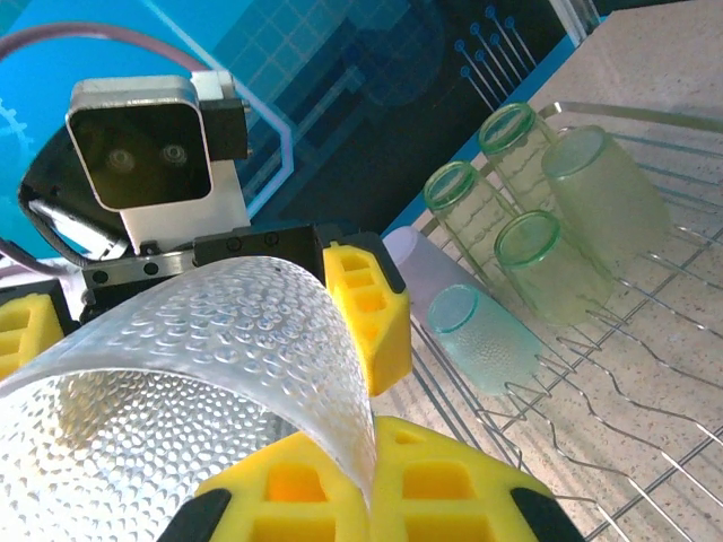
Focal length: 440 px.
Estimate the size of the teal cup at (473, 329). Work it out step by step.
Physical size ≈ 12.2 cm
Endpoints: (438, 294), (526, 382)
Size in the image = √((526 - 438)² + (382 - 294)²) = 124 px
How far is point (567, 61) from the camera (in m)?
0.732
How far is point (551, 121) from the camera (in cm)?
66.4
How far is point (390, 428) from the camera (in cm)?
8.3
